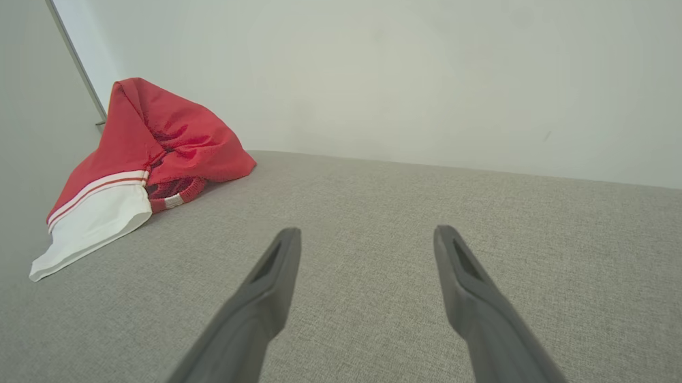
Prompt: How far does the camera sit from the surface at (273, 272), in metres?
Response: 0.091 m

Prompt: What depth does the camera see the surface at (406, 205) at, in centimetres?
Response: 33.8 cm

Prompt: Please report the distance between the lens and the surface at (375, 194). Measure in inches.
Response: 14.7 in

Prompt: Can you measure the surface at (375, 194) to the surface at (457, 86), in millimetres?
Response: 288 mm

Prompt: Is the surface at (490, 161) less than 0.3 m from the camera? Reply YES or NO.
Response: NO

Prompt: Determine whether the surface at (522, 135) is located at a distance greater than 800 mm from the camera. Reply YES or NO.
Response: NO

